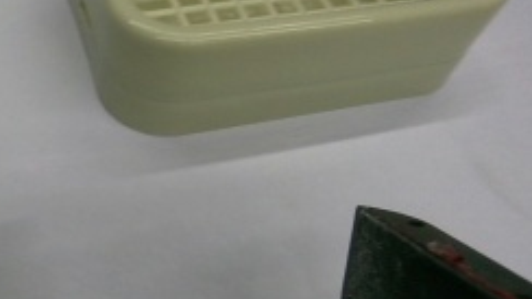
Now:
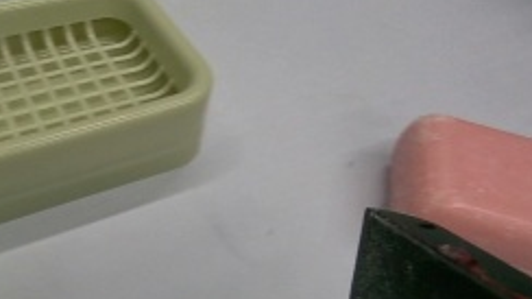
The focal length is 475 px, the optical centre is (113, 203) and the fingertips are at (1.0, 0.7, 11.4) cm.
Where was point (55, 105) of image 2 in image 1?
out of view
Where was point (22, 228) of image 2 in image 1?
[245, 136]
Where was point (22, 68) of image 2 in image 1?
out of view
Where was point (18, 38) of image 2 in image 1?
out of view
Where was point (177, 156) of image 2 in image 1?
[424, 80]
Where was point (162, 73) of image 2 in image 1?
out of view
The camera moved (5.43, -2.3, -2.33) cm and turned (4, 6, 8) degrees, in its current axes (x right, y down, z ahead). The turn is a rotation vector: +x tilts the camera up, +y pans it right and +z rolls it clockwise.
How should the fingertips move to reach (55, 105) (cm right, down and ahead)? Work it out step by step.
In image 1: out of view, so can't triangulate
Depth ≈ 18.3 cm
Right of the camera = (x - centre x) × depth / focal length = (55 - 113) × 18.3 / 475 = -2.2 cm
Down from the camera = (y - centre y) × depth / focal length = (105 - 203) × 18.3 / 475 = -3.8 cm
From the fingertips = (right, down, depth) - fingertips = (-2.2, -3.8, 18.3) - (1.0, 0.7, 11.4) = (-3.2, -4.5, 6.9) cm
If I closed now, would that point be between the fingertips? no
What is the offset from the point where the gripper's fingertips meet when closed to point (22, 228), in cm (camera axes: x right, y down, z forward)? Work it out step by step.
In image 1: (245, 136)
Lens distortion: small
Corrected for the turn = (245, 136) rotated by (-4, -6, -8) degrees = (184, 157)
Shift in x = 184 - 22 = 162 px
Pixels from centre = 184 - 113 = 71 px
Depth = (focal length × move right - pixels from centre × move ahead) / shift = (475 × 5.43 - 71 × (-2.33)) / 162 = (2579.25 - (-165.43)) / 162 = 2744.68 / 162 = 16.9 cm
Right of the camera = (x - centre x) × depth / focal length = (22 - 113) × 16.9 / 475 = -3.2 cm
Down from the camera = (y - centre y) × depth / focal length = (228 - 203) × 16.9 / 475 = 0.9 cm
From the fingertips = (right, down, depth) - fingertips = (-3.2, 0.9, 16.9) - (1.0, 0.7, 11.4) = (-4.2, 0.2, 5.5) cm
If I closed now, would that point be between the fingertips? no
